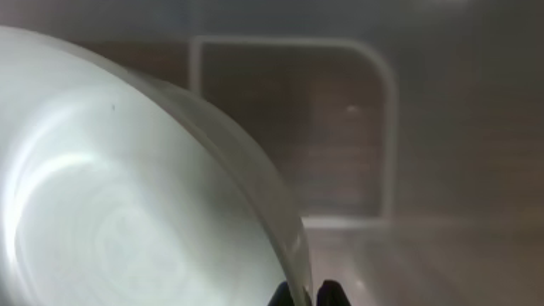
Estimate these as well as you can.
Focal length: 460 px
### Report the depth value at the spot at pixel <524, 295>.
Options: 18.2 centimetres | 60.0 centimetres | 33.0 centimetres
18.2 centimetres

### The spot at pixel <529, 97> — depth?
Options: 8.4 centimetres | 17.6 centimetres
17.6 centimetres

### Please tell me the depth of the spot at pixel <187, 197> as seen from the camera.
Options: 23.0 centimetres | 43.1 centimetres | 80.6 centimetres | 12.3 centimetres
12.3 centimetres

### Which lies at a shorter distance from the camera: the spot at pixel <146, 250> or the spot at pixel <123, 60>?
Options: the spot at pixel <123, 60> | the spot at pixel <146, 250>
the spot at pixel <146, 250>

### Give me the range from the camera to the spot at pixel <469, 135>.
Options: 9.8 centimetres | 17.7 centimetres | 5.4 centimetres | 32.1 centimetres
17.7 centimetres

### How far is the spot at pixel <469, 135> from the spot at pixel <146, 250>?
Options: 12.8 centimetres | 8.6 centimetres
12.8 centimetres

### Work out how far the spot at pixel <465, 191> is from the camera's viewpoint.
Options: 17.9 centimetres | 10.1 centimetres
17.9 centimetres

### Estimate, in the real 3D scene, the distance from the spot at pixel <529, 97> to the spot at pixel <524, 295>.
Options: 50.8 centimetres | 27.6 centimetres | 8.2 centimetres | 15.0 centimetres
8.2 centimetres

